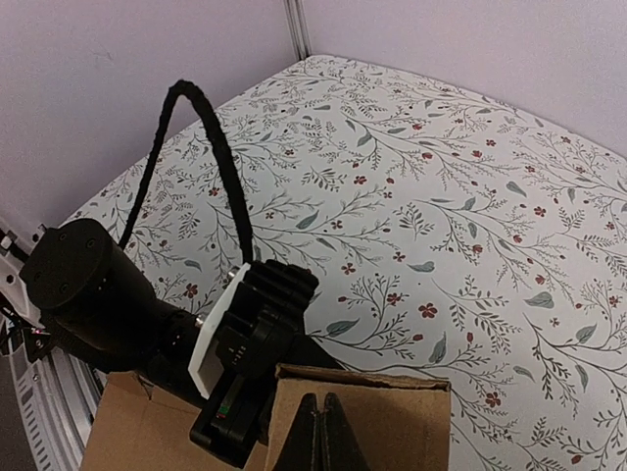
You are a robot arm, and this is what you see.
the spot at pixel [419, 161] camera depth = 17.1 in
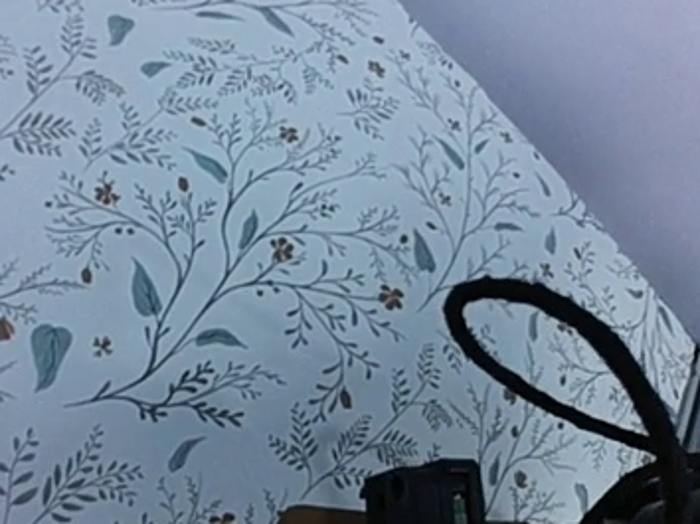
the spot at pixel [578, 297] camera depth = 20.6 in
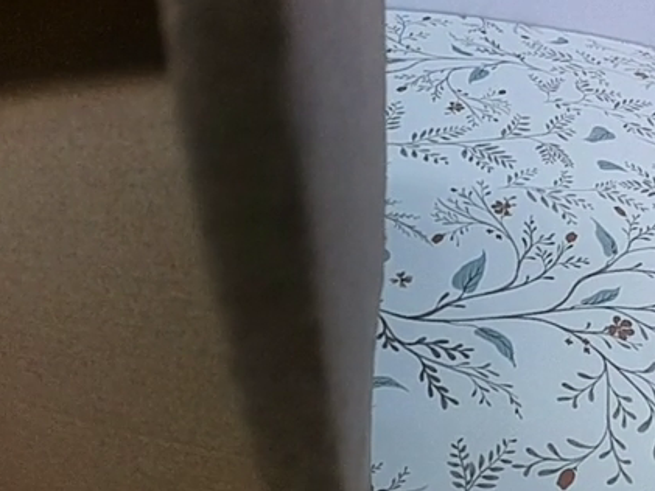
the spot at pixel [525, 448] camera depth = 8.6 in
